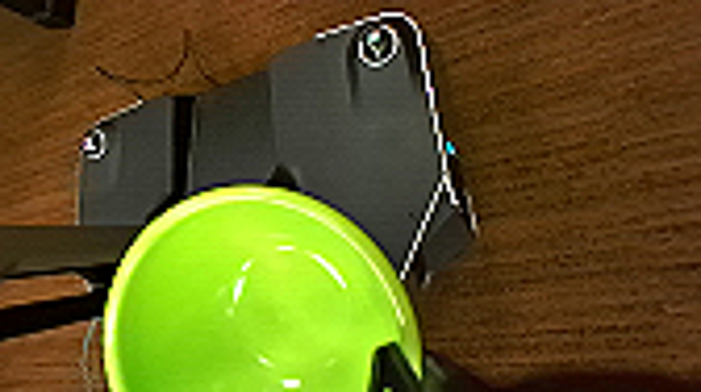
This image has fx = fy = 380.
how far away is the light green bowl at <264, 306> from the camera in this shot 0.163 metres from the camera.
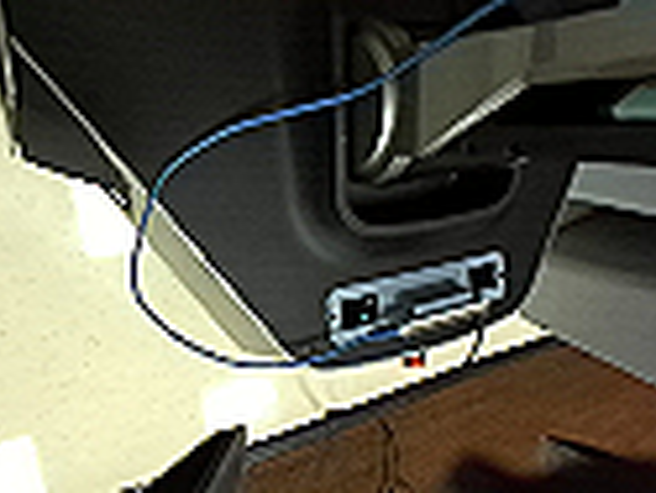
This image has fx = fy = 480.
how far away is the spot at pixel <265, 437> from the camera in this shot 0.859 metres from the camera.
